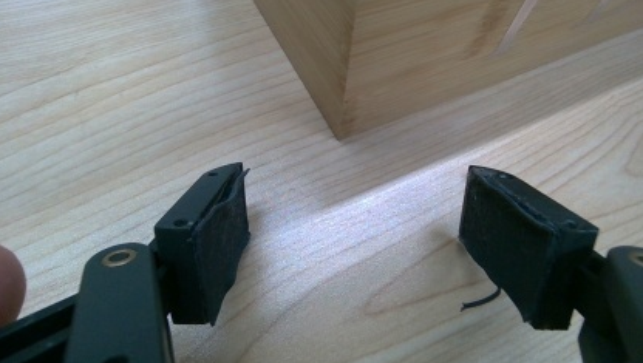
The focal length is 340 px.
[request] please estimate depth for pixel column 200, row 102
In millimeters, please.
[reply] Approx. 130 millimeters
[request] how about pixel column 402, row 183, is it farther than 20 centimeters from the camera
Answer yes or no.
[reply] No
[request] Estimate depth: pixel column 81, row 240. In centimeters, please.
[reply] Approx. 10.3 centimeters
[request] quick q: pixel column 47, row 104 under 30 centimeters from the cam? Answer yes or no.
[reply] Yes
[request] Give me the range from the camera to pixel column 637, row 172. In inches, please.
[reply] Approx. 4.7 inches
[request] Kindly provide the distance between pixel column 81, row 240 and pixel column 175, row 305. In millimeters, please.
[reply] Approx. 58 millimeters
